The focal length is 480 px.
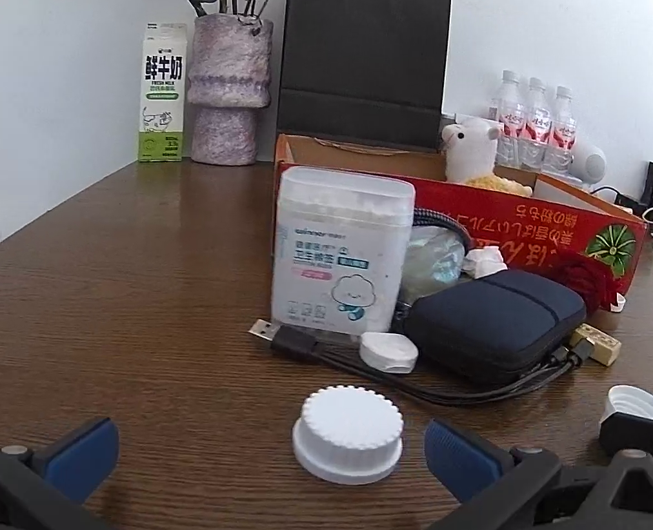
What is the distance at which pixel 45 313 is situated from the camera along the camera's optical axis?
238 millimetres

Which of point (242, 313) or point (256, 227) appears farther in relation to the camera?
point (256, 227)

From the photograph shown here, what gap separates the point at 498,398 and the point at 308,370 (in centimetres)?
8.9

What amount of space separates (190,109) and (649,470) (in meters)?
0.780

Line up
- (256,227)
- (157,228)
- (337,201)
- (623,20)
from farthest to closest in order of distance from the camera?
(623,20) → (256,227) → (157,228) → (337,201)

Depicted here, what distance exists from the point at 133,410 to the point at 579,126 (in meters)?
0.979

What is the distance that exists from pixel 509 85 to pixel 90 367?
83.7 cm

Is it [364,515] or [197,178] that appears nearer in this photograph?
[364,515]

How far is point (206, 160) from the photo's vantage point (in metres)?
0.738

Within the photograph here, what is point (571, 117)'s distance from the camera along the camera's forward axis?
0.830 metres

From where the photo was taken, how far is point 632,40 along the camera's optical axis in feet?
2.645

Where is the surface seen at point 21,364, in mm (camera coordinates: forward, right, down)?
(190, -142, 45)

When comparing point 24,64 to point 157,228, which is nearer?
point 157,228

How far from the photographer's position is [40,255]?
1.038 feet

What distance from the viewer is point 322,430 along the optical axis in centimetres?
15.8

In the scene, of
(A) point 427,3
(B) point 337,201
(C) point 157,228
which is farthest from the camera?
(A) point 427,3

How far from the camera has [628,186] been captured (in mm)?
917

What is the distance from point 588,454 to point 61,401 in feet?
0.760

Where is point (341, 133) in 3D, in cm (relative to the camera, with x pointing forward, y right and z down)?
(73.1, 2.5, -20.4)

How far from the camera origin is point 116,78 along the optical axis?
0.771 metres

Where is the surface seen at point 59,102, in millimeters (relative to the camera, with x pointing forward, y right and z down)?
(771, -490, -319)

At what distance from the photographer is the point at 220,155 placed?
0.736 meters

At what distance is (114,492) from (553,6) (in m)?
1.023
